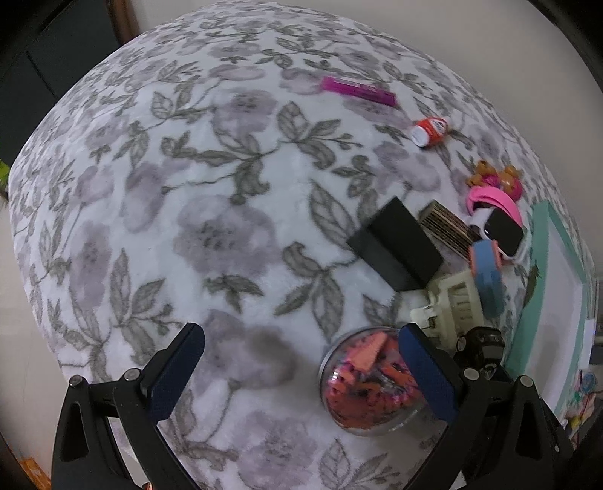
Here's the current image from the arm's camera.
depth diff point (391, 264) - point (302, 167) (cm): -3.8
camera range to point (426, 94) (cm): 21.6
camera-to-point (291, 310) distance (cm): 14.5
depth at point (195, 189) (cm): 15.7
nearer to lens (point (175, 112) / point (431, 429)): point (431, 429)
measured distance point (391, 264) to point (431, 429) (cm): 15.0
